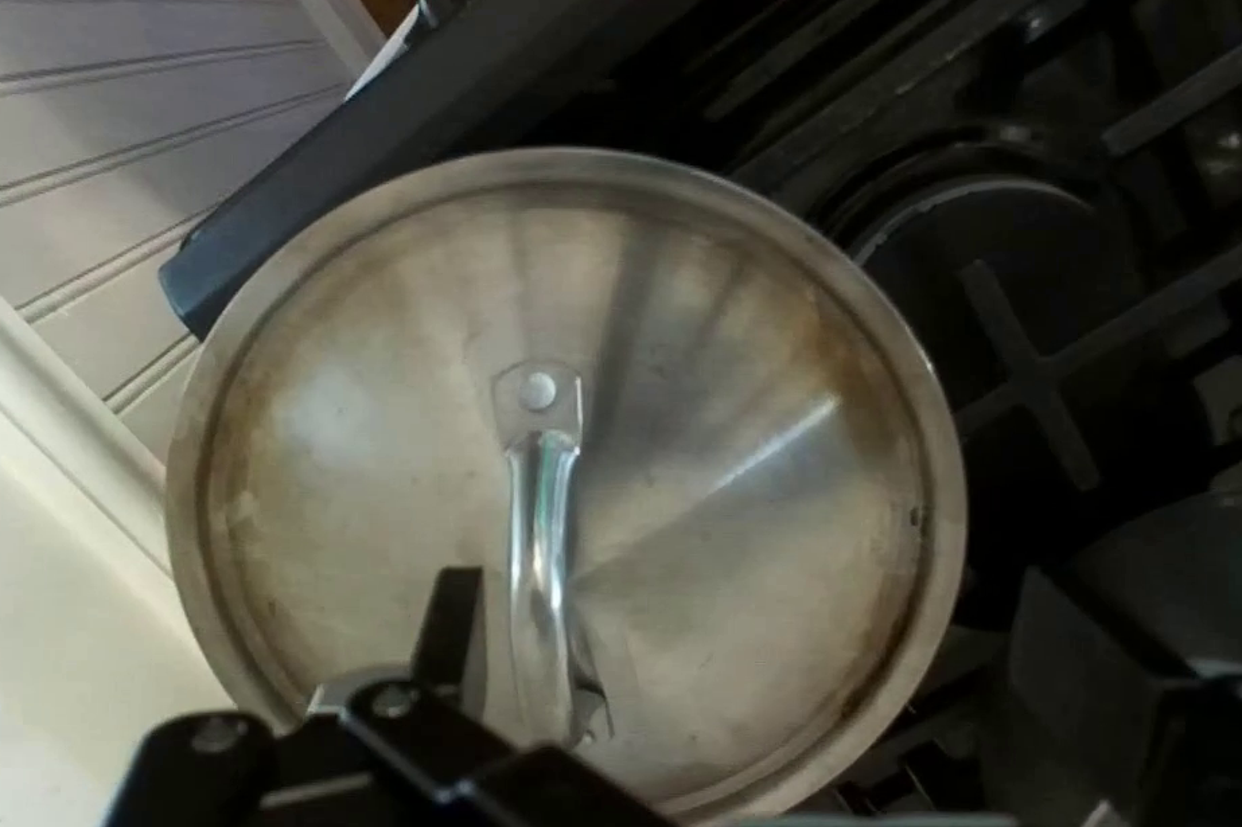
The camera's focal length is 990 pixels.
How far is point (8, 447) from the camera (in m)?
0.335
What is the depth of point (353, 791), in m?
0.112
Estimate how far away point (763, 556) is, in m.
0.240
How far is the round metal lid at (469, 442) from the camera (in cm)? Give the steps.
Real size ≈ 18.6 cm
Endpoints: (192, 376), (961, 559)
Apparent size = √((961 - 192)² + (559 - 376)²) = 790 px
Distance = focal length × real size / apparent size = 990 × 18.6 / 790 = 23.3 cm
